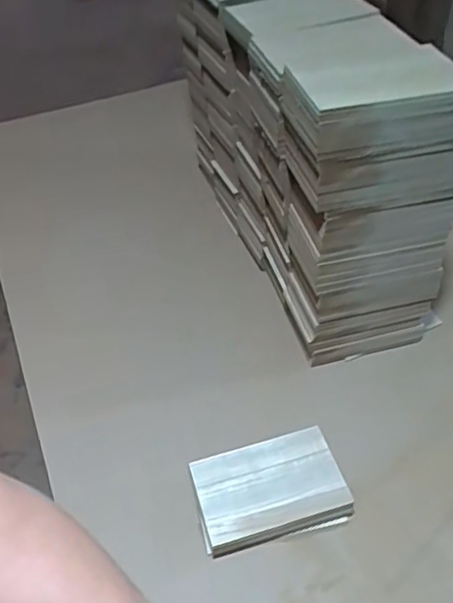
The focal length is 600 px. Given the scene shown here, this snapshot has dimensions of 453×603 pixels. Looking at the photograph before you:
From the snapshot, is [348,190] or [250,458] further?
[250,458]

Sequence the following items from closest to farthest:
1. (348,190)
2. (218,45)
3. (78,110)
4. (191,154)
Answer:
(348,190) < (218,45) < (191,154) < (78,110)

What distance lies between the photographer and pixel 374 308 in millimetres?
770

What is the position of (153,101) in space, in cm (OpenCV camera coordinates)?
(-15.9, -43.8, 128.6)

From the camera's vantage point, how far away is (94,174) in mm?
1376

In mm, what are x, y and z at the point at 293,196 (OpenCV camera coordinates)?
(80, -127, 715)

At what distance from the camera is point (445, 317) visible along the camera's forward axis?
88.2 cm

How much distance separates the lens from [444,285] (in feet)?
2.931

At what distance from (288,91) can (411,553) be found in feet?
1.687

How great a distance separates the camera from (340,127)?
542 millimetres

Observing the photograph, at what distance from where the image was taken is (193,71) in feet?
3.197

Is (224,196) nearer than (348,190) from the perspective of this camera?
No

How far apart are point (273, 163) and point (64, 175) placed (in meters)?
0.803

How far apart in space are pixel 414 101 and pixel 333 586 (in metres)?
0.496

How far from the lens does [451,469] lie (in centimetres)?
73.2

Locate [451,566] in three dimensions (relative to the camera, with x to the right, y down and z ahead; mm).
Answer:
(241, 283, 664)

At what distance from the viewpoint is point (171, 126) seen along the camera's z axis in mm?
1258

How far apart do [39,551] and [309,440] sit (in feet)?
1.373

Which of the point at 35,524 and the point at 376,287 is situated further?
the point at 376,287

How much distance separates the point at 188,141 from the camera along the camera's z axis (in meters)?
1.216

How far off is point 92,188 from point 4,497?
1.141 meters

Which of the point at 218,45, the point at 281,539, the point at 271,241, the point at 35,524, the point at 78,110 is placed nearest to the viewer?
the point at 35,524

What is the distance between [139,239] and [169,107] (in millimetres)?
311
